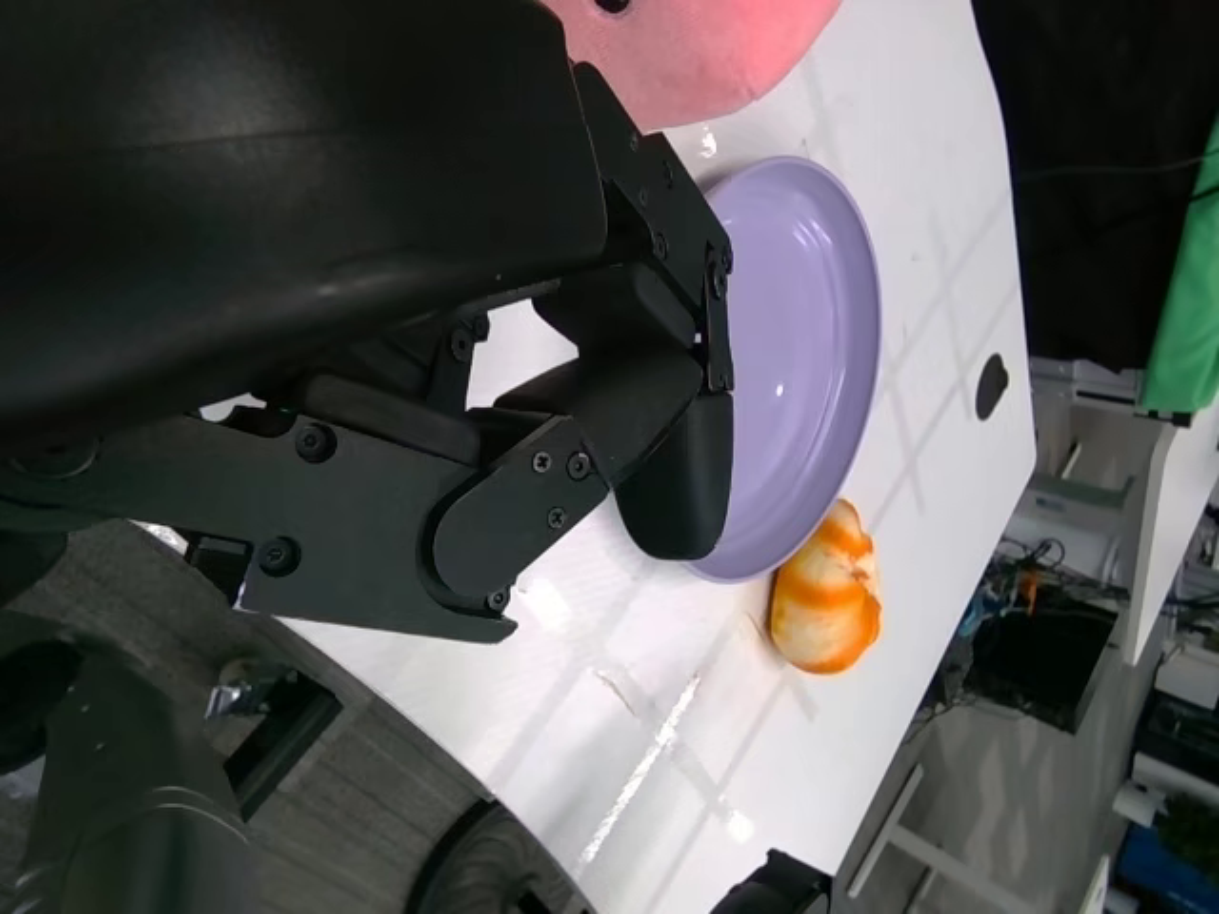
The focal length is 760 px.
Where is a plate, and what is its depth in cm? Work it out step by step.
Location: (812, 364)
Endpoints: (781, 563), (798, 156)
Size in pixels = √((798 - 781)² + (563 - 156)²) = 407 px
True size ≈ 20.5 cm
Depth = focal length · true size / size in pixels = 760 · 20.5 / 407 = 38.3 cm
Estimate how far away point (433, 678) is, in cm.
28.6
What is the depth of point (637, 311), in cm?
12.3
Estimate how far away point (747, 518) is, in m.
0.407
